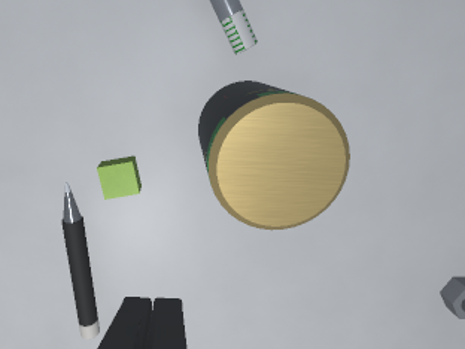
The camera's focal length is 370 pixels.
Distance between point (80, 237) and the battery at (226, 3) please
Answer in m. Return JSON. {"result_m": 0.209}
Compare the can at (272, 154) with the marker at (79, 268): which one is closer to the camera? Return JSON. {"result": "can"}
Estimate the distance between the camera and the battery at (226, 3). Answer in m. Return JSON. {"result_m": 0.251}
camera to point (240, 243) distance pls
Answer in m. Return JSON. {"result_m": 0.329}
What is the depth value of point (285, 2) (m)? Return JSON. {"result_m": 0.274}
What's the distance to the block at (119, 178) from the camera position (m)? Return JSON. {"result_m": 0.277}
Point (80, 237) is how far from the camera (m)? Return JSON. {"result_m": 0.291}
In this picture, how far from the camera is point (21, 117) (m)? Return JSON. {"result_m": 0.269}
